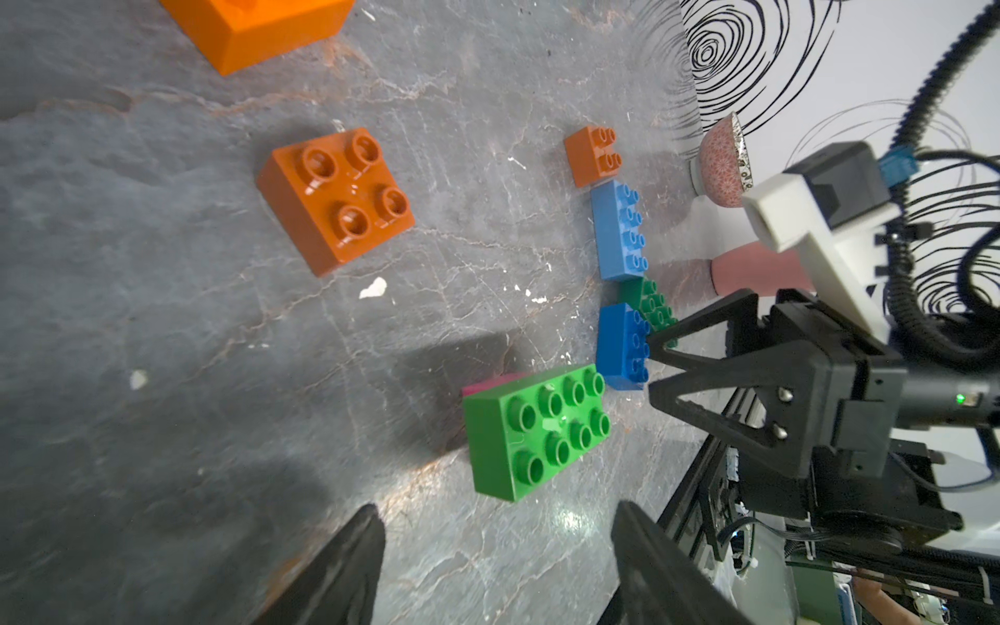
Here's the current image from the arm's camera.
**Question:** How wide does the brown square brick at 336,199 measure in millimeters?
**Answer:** 36

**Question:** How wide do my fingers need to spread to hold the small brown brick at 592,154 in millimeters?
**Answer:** 34

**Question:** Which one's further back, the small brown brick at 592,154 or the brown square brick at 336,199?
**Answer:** small brown brick

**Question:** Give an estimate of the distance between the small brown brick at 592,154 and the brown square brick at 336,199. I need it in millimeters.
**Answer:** 183

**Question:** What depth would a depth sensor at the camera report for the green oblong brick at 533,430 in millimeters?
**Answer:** 119

